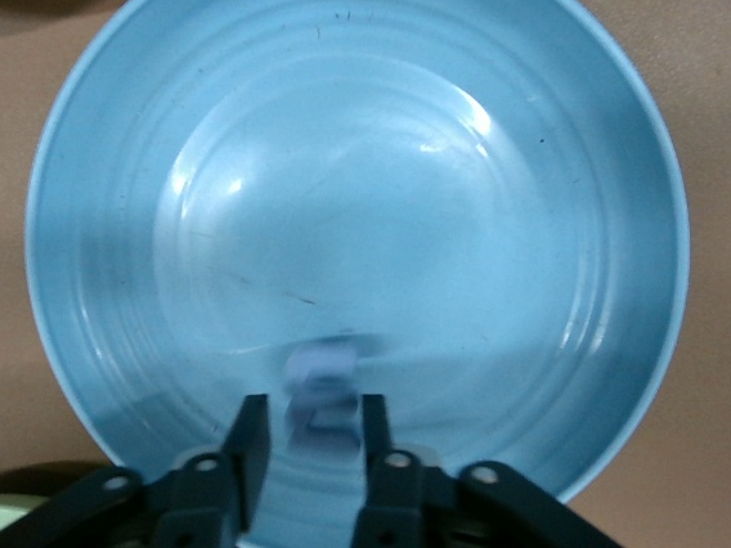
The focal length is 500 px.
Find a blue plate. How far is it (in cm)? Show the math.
Pixel: (357, 189)
Endpoints: (27, 239), (689, 239)
Size in the image = 689 - 27 = 662 px
Real size: about 19.9 cm
Depth = focal length * real size / size in the image = 500 * 19.9 / 662 = 15.0 cm
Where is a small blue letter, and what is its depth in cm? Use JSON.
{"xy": [322, 394], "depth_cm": 16.8}
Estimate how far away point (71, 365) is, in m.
0.167
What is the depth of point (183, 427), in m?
0.178
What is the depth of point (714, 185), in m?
0.162
